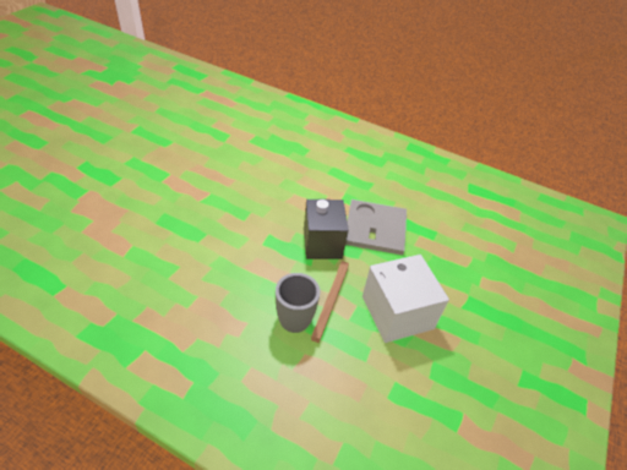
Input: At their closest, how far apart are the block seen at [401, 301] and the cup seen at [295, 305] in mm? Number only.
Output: 80
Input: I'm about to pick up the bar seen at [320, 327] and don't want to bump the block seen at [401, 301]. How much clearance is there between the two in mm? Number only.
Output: 35
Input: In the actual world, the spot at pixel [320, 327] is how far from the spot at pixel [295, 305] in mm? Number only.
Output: 52
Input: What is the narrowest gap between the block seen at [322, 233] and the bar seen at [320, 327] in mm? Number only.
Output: 13
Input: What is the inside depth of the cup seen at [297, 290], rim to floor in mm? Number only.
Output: 68
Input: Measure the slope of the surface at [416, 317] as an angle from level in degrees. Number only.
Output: 90
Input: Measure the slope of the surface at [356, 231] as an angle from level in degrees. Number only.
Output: 0
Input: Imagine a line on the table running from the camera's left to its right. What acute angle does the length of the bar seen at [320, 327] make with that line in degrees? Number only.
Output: 71
